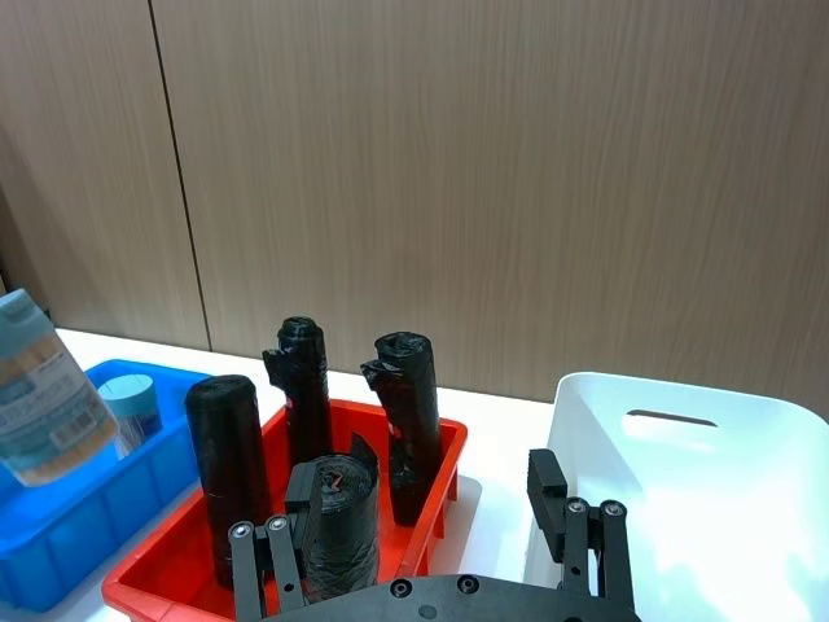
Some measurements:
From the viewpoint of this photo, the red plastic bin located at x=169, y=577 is 13.5 in away.
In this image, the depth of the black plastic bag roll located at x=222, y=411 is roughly 12.8 in.
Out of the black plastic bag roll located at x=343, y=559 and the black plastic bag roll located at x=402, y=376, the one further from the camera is the black plastic bag roll located at x=402, y=376.
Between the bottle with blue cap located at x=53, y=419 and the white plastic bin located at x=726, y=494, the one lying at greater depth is the white plastic bin.
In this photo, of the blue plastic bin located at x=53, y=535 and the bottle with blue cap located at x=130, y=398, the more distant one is the bottle with blue cap.
